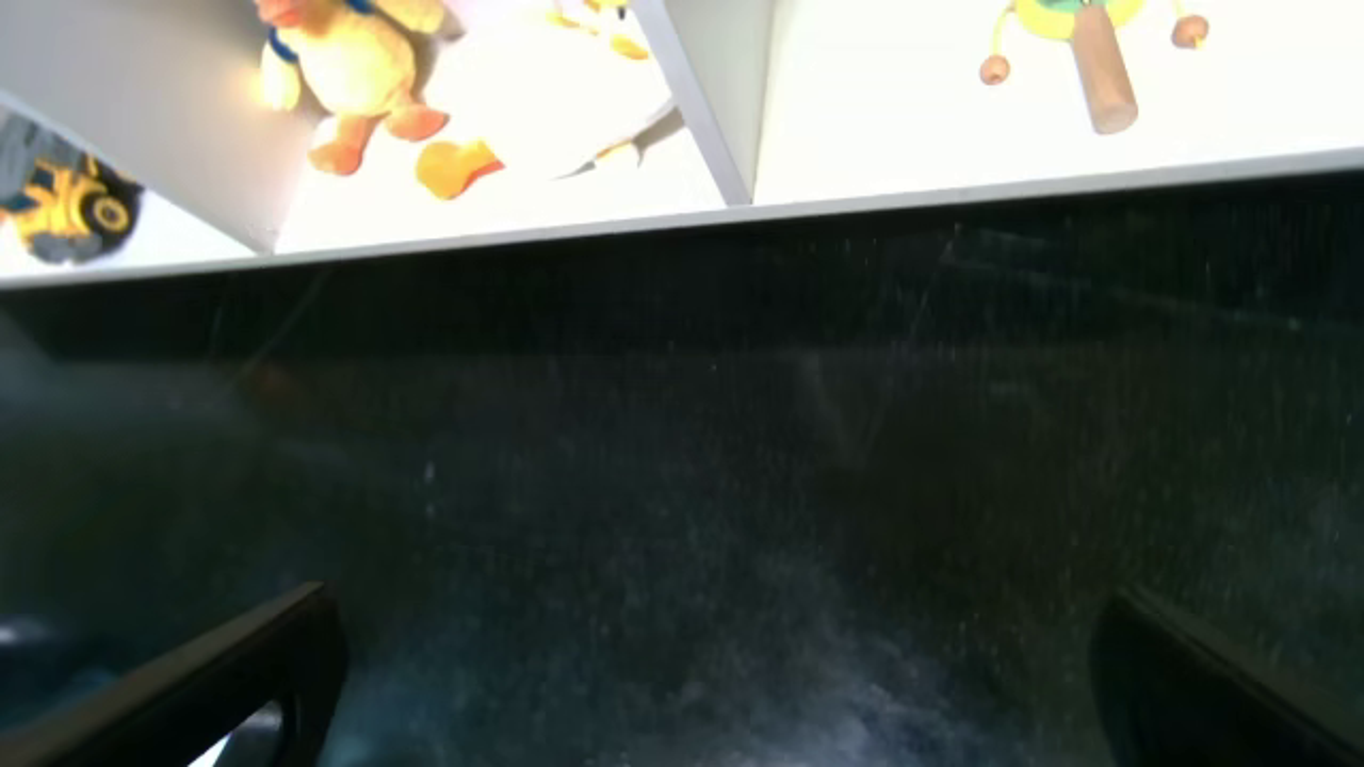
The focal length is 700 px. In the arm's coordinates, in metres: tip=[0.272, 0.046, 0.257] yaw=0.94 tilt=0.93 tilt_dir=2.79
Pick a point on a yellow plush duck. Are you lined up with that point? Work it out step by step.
Yellow plush duck: at (333, 41)
Going straight down, the gripper lands at: (872, 657)
Error right in the image ≈ -0.257 m
Error up in the image ≈ 0.318 m
Image right, in the arm's axes = (cos(yaw), sin(yaw)) = (cos(0.94), sin(0.94)) = (0.590, 0.808)
Image up, in the arm's axes = (-sin(yaw), cos(yaw)) = (-0.808, 0.590)
Move = error right × image right + error up × image up = -0.257 × (0.590, 0.808) + 0.318 × (-0.808, 0.590) = (-0.409, -0.020) m
New position = tip + move = (0.272, 0.046) + (-0.409, -0.020) = (-0.137, 0.026) m
Distance to move = √((-0.409)² + (-0.020)²) = 0.409 m
Lined up (within 0.02 m)? 0.409 ≥ 0.02, so no
